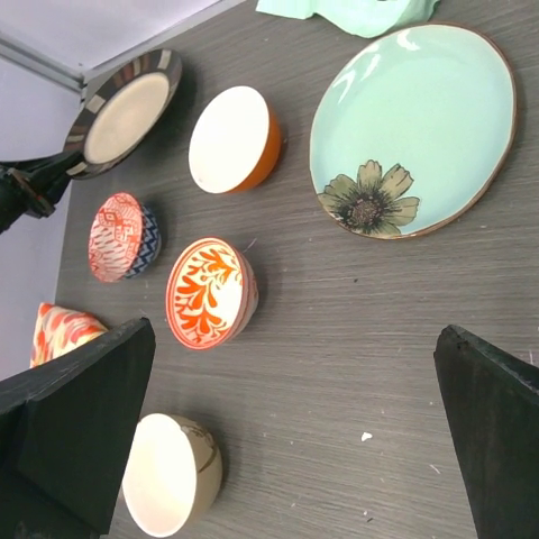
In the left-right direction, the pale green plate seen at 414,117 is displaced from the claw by 10.6 cm to the right.
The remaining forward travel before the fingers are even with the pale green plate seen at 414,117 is 30.7 cm.
